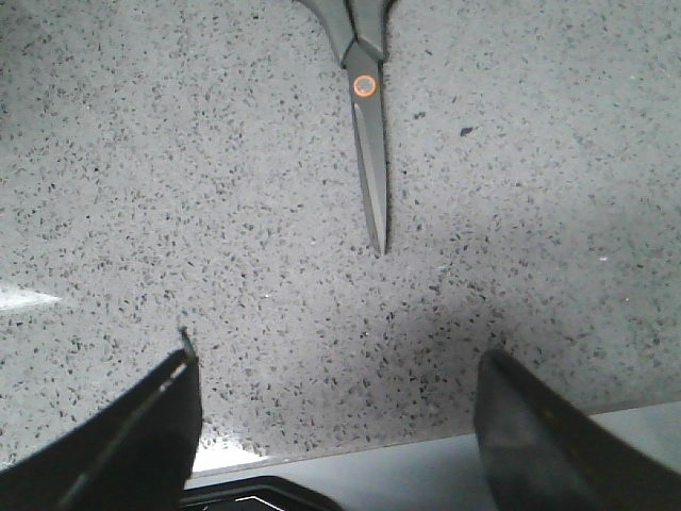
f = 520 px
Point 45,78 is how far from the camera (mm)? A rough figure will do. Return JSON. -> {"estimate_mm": 263}
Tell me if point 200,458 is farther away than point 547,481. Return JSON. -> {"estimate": true}
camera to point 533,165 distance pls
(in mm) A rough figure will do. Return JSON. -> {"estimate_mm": 247}
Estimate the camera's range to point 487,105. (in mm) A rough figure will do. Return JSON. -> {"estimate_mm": 255}
